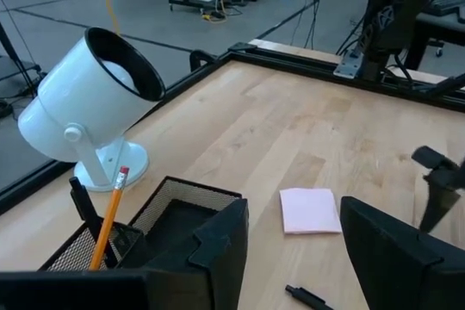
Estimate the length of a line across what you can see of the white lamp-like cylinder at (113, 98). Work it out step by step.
Physical size ≈ 16.8 cm
Edges: (66, 161), (144, 58)
Apparent size = √((144 - 66)² + (161 - 58)²) = 129 px
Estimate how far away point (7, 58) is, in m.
2.666
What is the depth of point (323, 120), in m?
0.554
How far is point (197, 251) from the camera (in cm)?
6.4
